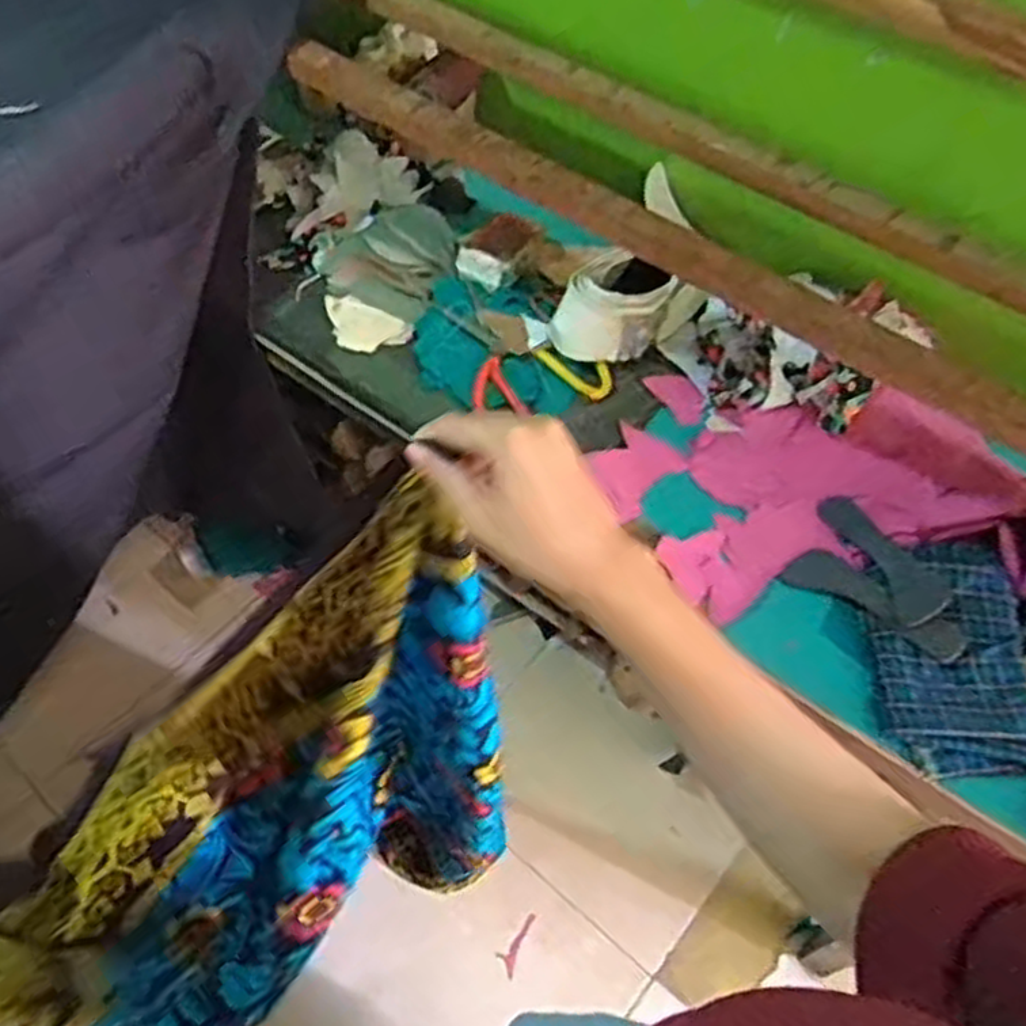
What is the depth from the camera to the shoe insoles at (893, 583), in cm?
87.0
